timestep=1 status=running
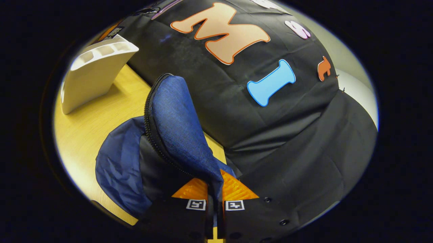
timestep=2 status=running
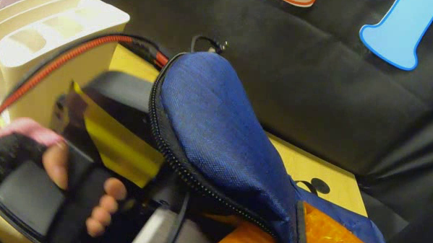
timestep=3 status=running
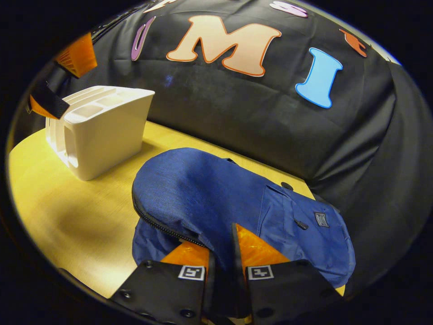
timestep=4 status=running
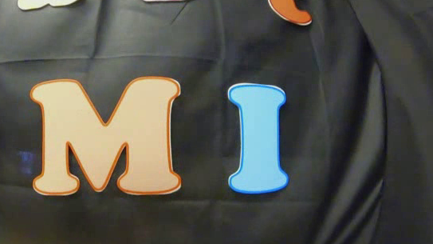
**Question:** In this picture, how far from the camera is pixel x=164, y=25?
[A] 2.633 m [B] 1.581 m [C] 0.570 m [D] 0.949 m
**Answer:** [C] 0.570 m

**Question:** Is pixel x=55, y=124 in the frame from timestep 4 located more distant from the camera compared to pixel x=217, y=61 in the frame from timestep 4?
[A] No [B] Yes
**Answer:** [A] No

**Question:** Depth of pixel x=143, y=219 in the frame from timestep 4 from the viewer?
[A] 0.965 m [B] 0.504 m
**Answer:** [B] 0.504 m

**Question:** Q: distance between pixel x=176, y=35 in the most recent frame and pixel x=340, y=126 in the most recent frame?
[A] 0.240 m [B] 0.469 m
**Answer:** [B] 0.469 m

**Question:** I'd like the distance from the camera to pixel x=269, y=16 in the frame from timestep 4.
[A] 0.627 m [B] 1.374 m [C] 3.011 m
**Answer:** [A] 0.627 m

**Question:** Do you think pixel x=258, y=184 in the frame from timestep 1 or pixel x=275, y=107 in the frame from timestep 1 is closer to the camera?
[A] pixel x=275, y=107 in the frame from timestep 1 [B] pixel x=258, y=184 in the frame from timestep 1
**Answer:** [A] pixel x=275, y=107 in the frame from timestep 1

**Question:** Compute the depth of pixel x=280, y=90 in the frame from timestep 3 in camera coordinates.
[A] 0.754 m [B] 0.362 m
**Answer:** [B] 0.362 m

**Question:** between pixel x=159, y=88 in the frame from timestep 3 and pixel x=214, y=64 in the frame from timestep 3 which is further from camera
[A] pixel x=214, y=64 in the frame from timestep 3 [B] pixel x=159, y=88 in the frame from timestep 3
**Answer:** [B] pixel x=159, y=88 in the frame from timestep 3

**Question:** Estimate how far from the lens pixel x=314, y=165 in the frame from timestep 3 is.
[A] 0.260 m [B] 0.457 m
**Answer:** [B] 0.457 m

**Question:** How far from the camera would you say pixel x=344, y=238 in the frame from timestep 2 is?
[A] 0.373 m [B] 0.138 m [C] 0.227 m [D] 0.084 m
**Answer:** [D] 0.084 m

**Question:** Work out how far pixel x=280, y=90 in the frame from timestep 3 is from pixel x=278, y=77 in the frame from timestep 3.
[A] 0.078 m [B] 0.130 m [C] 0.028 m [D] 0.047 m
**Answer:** [D] 0.047 m

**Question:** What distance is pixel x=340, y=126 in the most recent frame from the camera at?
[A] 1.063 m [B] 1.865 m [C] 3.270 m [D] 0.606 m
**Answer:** [D] 0.606 m

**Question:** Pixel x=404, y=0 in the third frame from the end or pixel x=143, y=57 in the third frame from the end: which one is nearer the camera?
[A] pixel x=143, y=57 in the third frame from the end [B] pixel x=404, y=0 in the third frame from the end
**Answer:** [B] pixel x=404, y=0 in the third frame from the end

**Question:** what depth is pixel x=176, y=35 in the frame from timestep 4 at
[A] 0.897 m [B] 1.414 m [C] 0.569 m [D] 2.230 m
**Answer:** [C] 0.569 m

